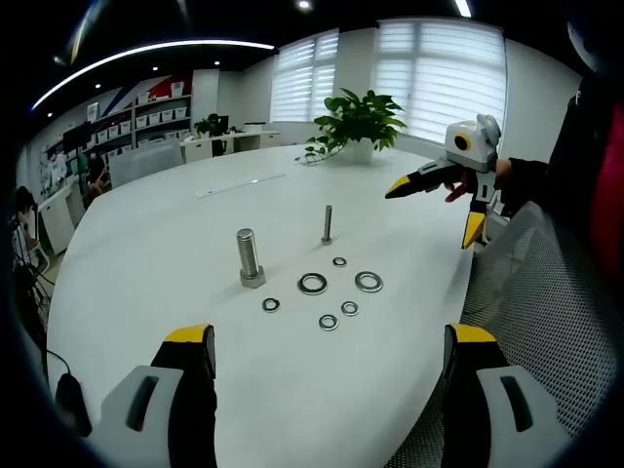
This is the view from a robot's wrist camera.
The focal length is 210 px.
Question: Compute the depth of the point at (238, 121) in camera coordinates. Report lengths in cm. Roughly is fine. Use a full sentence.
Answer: The camera is separated from the point at (238, 121) by 449 cm.

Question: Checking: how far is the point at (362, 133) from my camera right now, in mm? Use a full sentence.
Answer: The z-distance from the camera to the point at (362, 133) is 782 mm.

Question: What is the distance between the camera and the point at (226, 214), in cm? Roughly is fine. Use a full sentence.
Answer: The z-distance from the camera to the point at (226, 214) is 41 cm.

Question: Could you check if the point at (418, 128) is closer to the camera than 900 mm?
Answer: nope

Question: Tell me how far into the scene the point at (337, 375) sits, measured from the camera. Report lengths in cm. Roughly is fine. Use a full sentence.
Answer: From the viewpoint of this photo, the point at (337, 375) is 16 cm away.

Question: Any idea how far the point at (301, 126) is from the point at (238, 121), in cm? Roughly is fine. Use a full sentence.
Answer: As the crow flies, the point at (301, 126) to the point at (238, 121) is 246 cm.

